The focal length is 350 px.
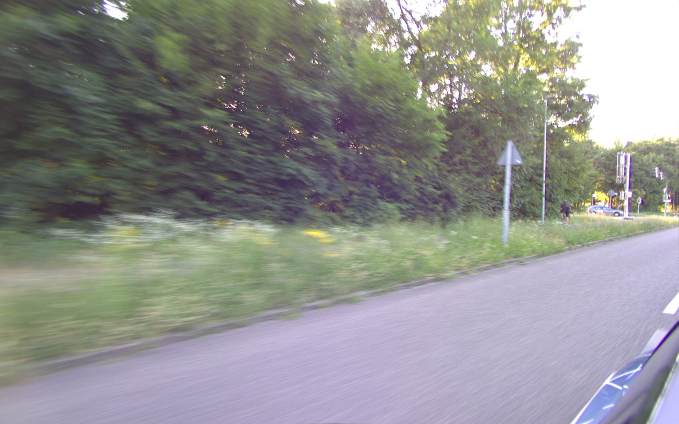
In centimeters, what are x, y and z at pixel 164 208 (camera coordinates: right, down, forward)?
(-447, 2, 922)

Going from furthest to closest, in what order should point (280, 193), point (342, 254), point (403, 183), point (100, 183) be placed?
point (403, 183) > point (280, 193) > point (100, 183) > point (342, 254)

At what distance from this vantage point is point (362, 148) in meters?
13.3

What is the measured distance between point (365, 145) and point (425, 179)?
4021 mm

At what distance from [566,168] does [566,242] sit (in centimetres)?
2076

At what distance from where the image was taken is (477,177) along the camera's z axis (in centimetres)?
1725

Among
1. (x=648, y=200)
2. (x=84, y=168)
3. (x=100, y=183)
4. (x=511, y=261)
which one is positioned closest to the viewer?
(x=84, y=168)

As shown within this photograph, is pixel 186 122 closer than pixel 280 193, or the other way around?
pixel 186 122

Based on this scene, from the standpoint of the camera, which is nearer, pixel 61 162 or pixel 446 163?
pixel 61 162

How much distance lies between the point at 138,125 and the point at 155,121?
407 millimetres

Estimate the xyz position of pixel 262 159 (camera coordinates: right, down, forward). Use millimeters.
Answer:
(-2190, -1421, 10689)

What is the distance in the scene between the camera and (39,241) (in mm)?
7731

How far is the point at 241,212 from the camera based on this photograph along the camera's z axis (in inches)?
406

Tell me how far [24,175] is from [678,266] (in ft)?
52.0

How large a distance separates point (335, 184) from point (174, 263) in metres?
8.72

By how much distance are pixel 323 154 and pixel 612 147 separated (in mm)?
85051

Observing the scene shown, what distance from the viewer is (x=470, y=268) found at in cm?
815

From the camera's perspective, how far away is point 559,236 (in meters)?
13.1

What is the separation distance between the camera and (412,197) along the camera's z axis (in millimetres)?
15450

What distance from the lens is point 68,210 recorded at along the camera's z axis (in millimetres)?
16128

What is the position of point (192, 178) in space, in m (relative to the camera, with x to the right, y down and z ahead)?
(-3.83, -0.77, 9.46)

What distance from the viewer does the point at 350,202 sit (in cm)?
1383

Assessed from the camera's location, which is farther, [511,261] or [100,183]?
[511,261]
